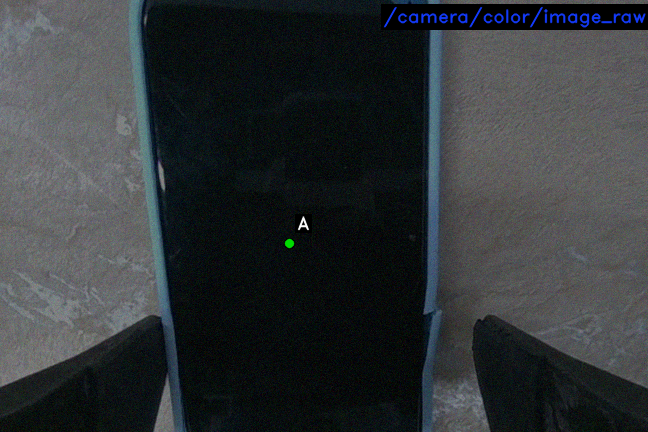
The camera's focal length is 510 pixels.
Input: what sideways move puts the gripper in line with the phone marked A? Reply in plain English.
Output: The horizontal offset in the image from the tool tip to the phone marked A is 0.8 centimetres to the left.
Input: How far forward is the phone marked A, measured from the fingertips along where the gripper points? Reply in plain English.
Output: To be level with the phone marked A, the gripper must still advance 1.0 centimetres.
